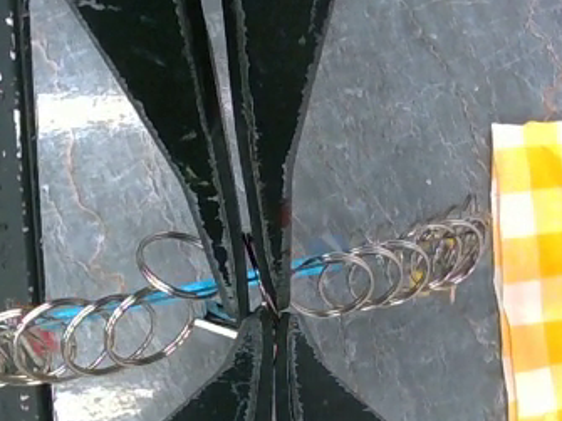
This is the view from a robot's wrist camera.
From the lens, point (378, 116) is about 38.0cm away.
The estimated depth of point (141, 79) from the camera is 10.1cm.
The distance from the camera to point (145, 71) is 10.0cm.
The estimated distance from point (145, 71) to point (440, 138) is 30.5cm.
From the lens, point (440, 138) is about 38.2cm away.
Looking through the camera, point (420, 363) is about 36.9cm away.
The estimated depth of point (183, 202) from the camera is 36.4cm.
